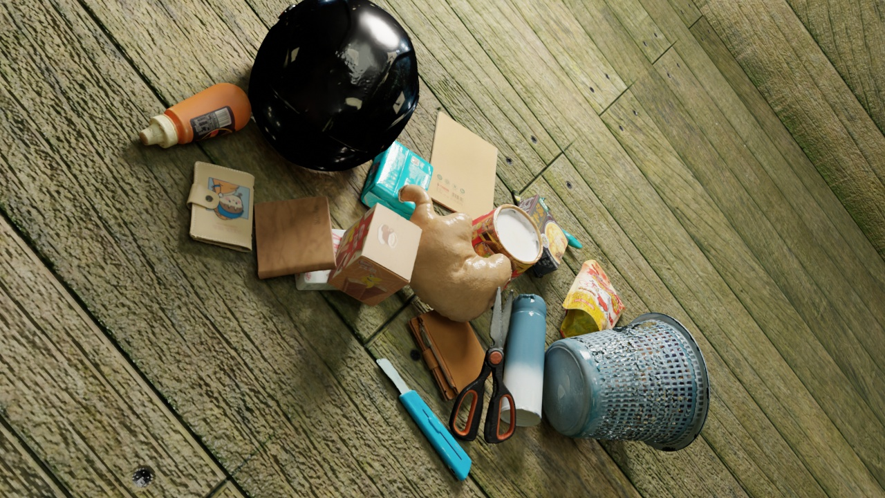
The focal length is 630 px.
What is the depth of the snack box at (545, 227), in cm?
116.8
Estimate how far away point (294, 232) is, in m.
0.84
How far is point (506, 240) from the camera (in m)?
1.01
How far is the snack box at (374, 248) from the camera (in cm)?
86.1
